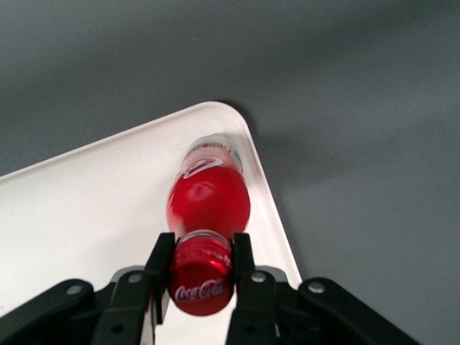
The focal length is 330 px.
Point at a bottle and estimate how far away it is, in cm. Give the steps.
Position in the image: (208, 201)
Endpoints: (169, 225), (245, 225)
Span in the image = 245 − 169 = 76 px
Actual span ≈ 4.0 cm
Depth = focal length × actual span / span in the image = 330 × 4.0 / 76 = 17.4 cm
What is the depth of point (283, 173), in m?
0.306
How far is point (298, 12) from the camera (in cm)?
28.9
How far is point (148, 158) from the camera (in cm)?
31.1
